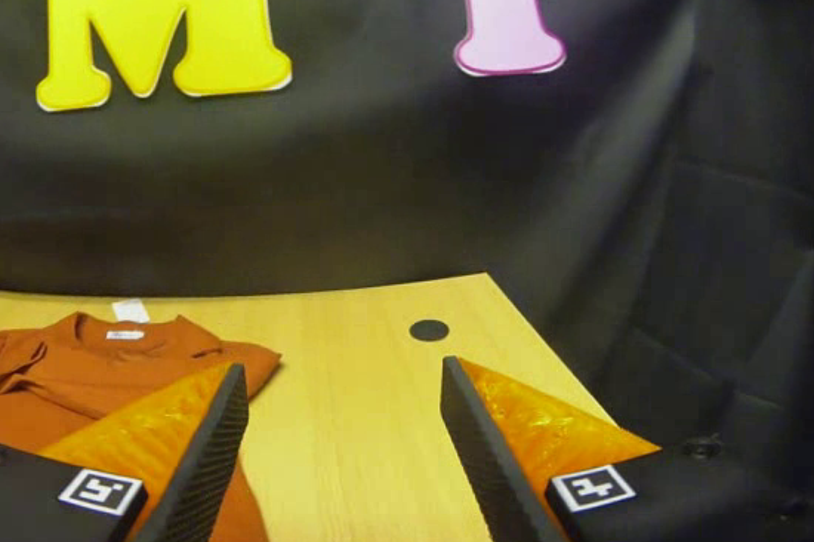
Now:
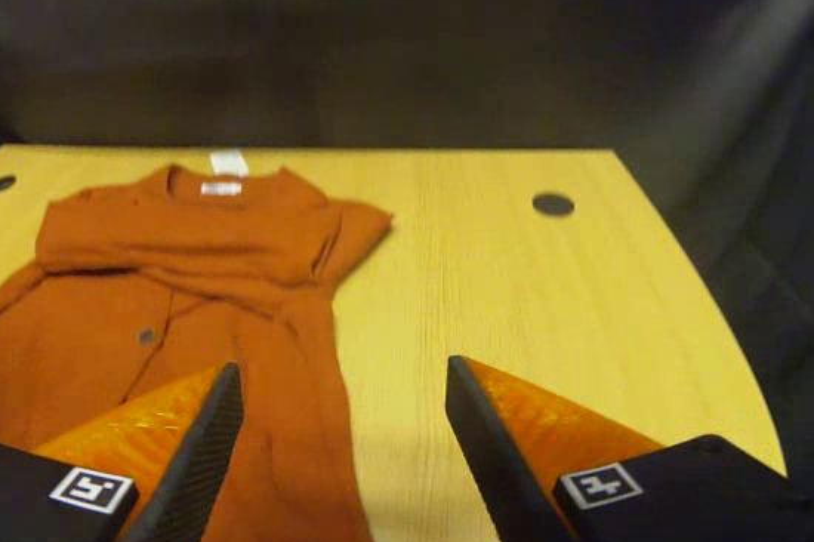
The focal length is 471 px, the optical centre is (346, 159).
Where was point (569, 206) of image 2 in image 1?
[444, 330]
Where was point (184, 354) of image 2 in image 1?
hidden
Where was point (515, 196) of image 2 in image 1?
[393, 326]
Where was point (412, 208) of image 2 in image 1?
[298, 346]
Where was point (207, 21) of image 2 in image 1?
[100, 182]
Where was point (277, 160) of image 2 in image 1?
[173, 309]
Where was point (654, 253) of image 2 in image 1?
[531, 361]
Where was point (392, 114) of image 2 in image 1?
[273, 263]
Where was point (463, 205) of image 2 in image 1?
[346, 340]
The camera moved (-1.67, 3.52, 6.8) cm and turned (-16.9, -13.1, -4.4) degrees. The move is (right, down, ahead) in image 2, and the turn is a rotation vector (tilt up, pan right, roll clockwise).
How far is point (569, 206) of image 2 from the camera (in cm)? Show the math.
Match in image 1: (444, 330)
Lens distortion: too large to triangulate
Estimated depth ~ 54.0 cm
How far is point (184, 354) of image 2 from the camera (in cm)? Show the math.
Match in image 1: hidden, so can't triangulate
Estimated depth ~ 34.9 cm
